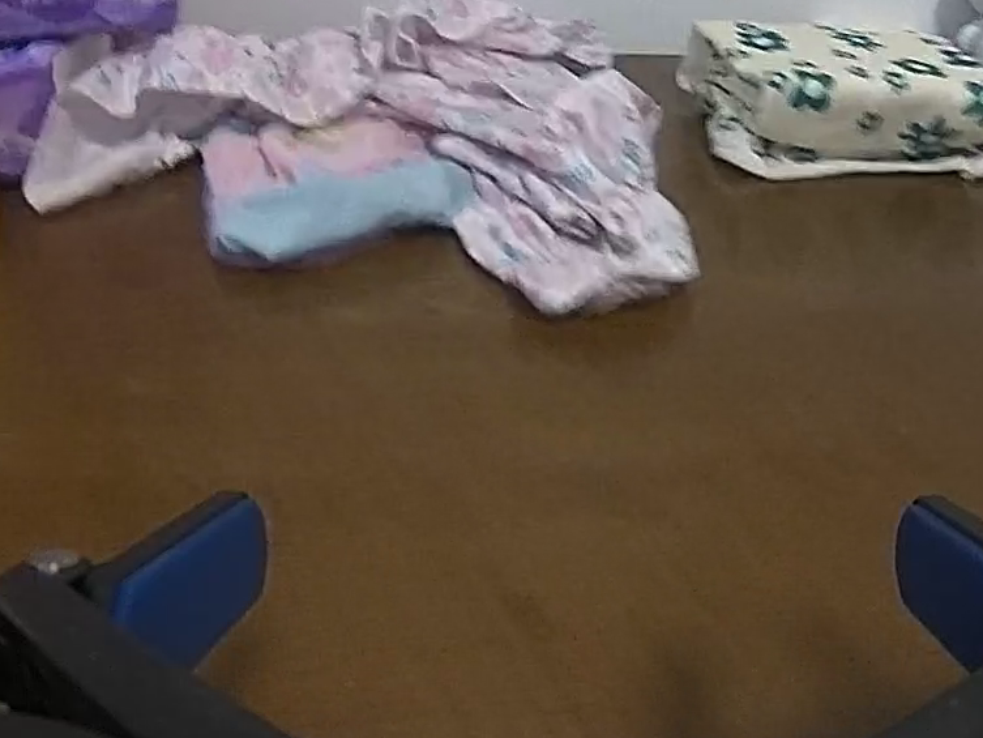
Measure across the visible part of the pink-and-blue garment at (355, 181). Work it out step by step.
Actual span ≈ 11.6 cm
Edges: (202, 201), (456, 168)
Span in the image = √((456 - 202)² + (201 - 168)²) = 256 px
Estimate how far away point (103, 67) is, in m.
0.445
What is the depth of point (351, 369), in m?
0.337
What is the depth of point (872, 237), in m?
0.463
